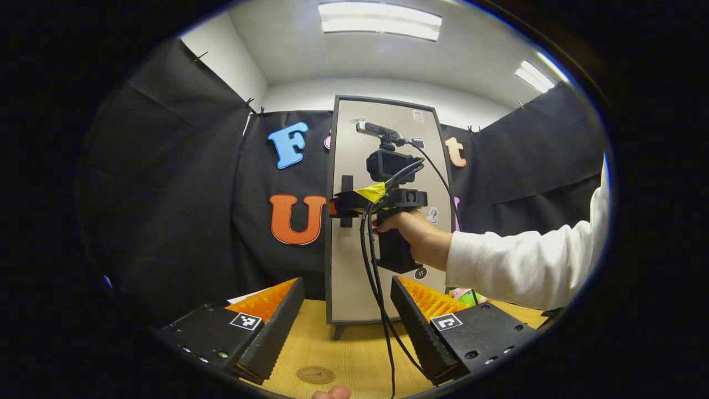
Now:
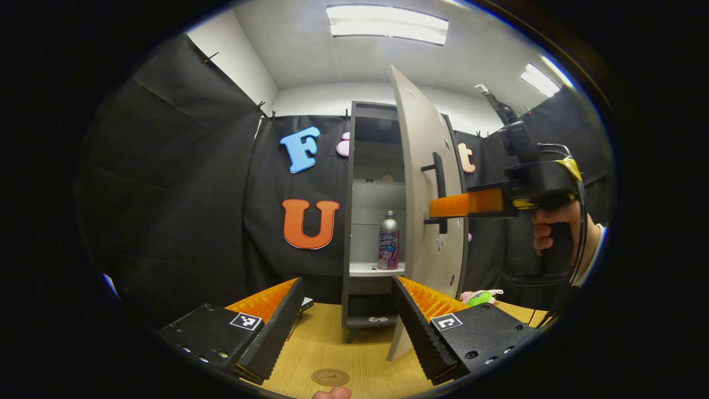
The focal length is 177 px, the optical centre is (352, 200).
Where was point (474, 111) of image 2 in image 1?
[465, 105]
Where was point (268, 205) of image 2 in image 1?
[256, 201]
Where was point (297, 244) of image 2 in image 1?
[285, 240]
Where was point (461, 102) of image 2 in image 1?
[452, 97]
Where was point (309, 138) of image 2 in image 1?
[297, 134]
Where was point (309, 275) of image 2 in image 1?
[299, 272]
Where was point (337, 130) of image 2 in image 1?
[325, 125]
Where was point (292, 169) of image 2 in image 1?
[280, 165]
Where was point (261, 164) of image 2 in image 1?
[249, 161]
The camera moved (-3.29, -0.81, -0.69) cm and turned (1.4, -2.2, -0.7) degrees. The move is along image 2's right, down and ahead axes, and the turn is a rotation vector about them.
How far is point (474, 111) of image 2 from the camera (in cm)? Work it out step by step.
Match in image 1: (465, 105)
Lens distortion: too large to triangulate
Estimated depth ~ 159.7 cm
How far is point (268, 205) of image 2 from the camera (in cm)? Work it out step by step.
Match in image 1: (256, 201)
Lens distortion: too large to triangulate
Estimated depth ~ 92.8 cm
